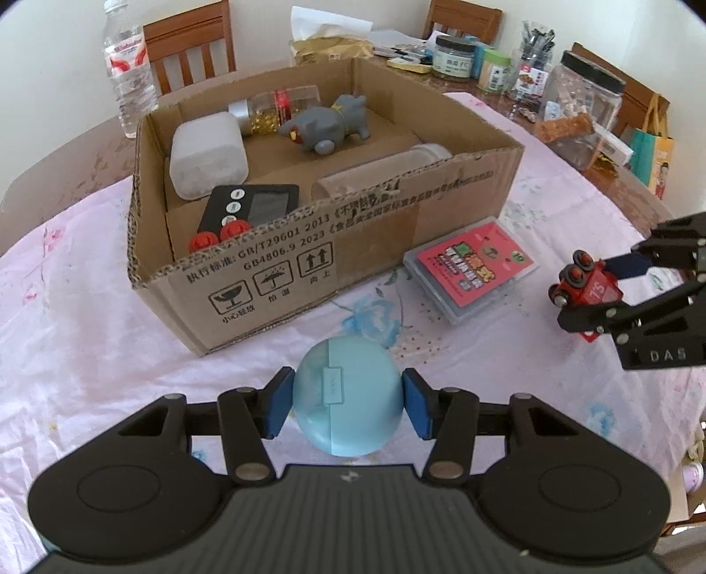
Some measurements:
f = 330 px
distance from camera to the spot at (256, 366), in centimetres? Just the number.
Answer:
18.2
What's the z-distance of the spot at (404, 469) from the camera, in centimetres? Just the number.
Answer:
6.0
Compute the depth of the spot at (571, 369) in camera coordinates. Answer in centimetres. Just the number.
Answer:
18.2
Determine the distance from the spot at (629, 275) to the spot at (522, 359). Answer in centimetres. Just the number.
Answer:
10.1
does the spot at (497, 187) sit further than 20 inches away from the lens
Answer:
No.
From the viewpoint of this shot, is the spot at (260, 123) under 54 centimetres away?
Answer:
Yes.
